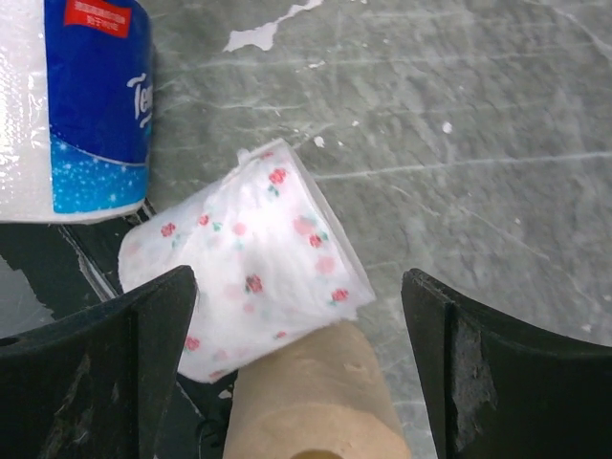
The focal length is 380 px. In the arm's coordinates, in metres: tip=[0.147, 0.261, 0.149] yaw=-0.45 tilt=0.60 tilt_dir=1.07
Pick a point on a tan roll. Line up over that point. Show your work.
Tan roll: at (313, 401)
Spot straight below the gripper: (304, 239)
Gap right in the picture: about 0.004 m
Gap up in the picture: about -0.097 m
Picture right, in the arm's axes = (cos(yaw), sin(yaw)) = (cos(-0.45), sin(-0.45)) = (0.900, -0.435)
Picture up, in the arm's axes = (-sin(yaw), cos(yaw)) = (0.435, 0.900)
Move = gap right * picture right + gap up * picture up = 0.004 * (0.900, -0.435) + (-0.097) * (0.435, 0.900) = (-0.039, -0.089) m
Target = tip + move = (0.147, 0.261) + (-0.039, -0.089) = (0.108, 0.172) m
Length of the move = sqrt((-0.039)^2 + (-0.089)^2) = 0.097 m
Already lined up (within 0.02 m)? 0.097 >= 0.02, so no
